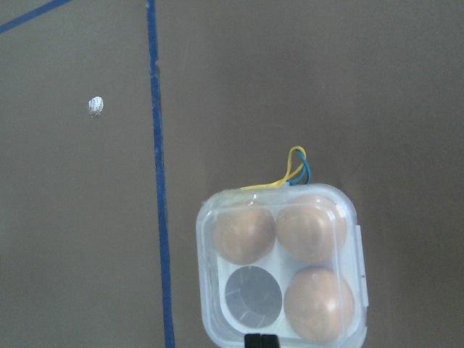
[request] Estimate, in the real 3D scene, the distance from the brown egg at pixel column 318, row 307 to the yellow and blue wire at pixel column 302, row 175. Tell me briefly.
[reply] Straight line: 9.6 cm.
